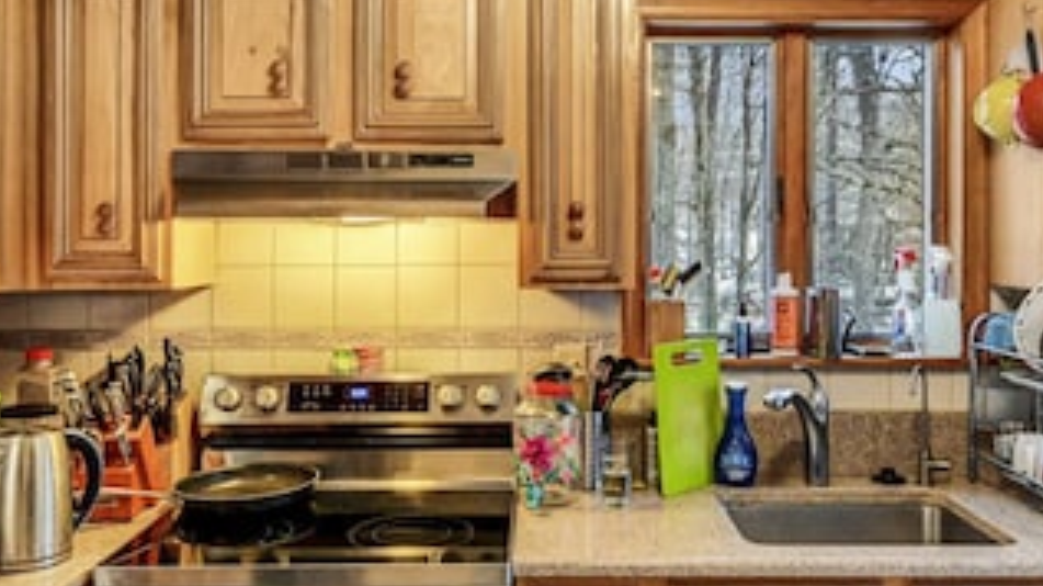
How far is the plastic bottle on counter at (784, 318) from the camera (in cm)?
258.0
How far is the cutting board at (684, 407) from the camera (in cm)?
241.2
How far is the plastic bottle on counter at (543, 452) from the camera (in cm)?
228.5
